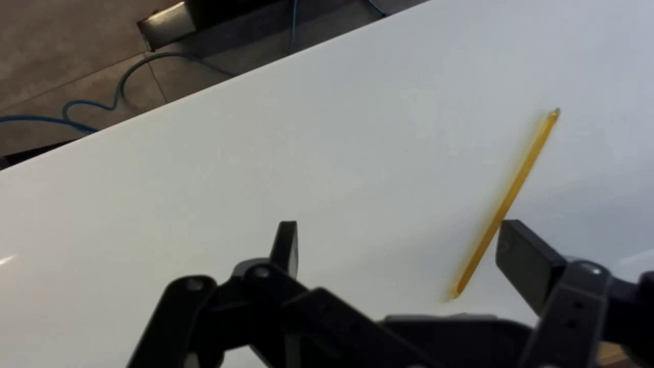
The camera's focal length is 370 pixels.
Operator: How far away does the spot at column 102, row 324 sit from the point where this was shot? Round it.
Robot: ~12 in
Operator: How far away does the spot at column 294, row 28 sit from the point where this was shot? Round it.
Robot: ~44 in
Operator: How far away does the spot at column 442, row 321 sit from the point where this was shot? Round it.
Robot: ~4 in
Operator: How far away does the spot at column 127, row 151 sit from the point where this was shot? Round it.
Robot: ~11 in
Operator: How far away does the spot at column 594, row 251 sit from the point where this was shot? Round it.
Robot: ~12 in
